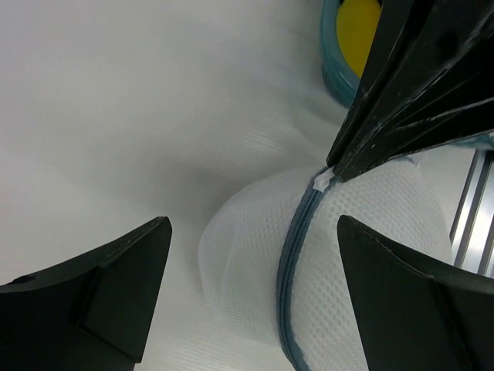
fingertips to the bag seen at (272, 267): 4.5 cm.
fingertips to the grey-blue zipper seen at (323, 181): 4.8 cm.
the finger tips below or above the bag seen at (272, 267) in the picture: Above.
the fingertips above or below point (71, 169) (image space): Below.
